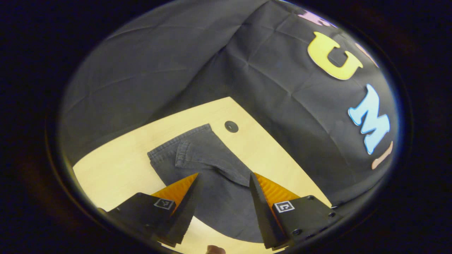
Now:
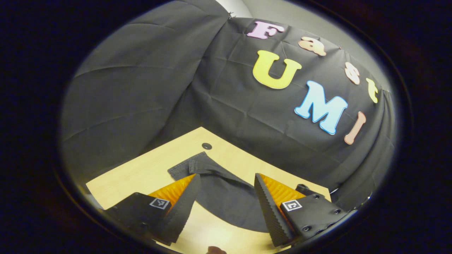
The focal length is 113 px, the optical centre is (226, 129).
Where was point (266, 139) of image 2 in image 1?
[307, 135]
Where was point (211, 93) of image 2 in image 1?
[249, 60]
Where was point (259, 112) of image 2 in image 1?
[310, 98]
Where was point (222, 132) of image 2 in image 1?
[255, 110]
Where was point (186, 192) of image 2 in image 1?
on the gripper
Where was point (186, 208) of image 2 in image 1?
on the gripper
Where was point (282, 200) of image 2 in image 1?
on the gripper
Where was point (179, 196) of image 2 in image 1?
on the gripper
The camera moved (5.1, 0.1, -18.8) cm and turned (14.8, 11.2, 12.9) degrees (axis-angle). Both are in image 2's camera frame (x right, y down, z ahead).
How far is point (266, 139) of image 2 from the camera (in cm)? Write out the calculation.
Same point in image 1: (307, 135)
Lens distortion: too large to triangulate
Estimated depth ≈ 69.1 cm
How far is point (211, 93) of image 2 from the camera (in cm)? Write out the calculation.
Same point in image 1: (249, 60)
Lens distortion: too large to triangulate
Estimated depth ≈ 77.3 cm
